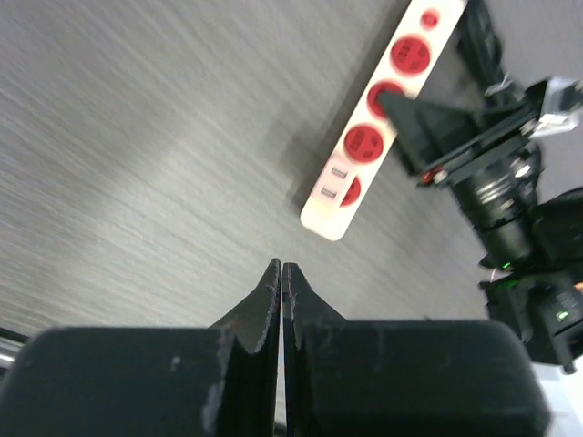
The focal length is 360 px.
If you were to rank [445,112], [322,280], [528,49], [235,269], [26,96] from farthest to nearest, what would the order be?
1. [528,49]
2. [322,280]
3. [235,269]
4. [445,112]
5. [26,96]

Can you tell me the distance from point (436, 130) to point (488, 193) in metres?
0.072

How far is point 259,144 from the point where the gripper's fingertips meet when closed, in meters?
0.200

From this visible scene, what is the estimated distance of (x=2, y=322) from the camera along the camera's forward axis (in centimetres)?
27.8

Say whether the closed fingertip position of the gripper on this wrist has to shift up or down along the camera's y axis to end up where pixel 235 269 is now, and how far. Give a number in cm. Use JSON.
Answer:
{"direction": "down", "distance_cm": 3.1}

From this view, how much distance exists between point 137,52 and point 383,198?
0.284 meters

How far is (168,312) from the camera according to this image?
1.112 feet

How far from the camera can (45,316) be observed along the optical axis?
0.291 m

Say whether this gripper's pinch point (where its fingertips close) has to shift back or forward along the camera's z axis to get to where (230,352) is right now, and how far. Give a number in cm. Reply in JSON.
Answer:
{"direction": "back", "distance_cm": 11.1}

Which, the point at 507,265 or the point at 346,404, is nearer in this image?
the point at 346,404

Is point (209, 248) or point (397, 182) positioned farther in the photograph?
point (397, 182)

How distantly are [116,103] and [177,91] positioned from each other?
4.6 cm

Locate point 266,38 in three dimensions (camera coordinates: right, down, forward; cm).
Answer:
(-2.2, -15.4, 30.0)

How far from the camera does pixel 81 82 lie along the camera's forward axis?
0.253 meters

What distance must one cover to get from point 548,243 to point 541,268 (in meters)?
0.029

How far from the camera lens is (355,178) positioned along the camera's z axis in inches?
12.93

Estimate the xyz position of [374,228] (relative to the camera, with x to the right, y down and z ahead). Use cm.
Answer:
(9.7, 0.9, 42.2)

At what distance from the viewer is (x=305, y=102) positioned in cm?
33.4

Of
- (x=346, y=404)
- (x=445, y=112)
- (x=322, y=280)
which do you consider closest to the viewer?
(x=346, y=404)

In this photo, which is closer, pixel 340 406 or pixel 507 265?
pixel 340 406

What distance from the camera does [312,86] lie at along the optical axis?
332mm

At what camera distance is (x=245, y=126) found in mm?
316

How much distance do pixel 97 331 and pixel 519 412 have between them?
0.039 m

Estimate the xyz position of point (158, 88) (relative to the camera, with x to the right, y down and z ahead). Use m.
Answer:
(-0.104, -0.103, 0.276)

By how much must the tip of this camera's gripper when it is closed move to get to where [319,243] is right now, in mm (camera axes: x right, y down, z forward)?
(33, 7, 243)

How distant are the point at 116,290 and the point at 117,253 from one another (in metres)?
0.035

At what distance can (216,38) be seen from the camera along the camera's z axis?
0.929 ft
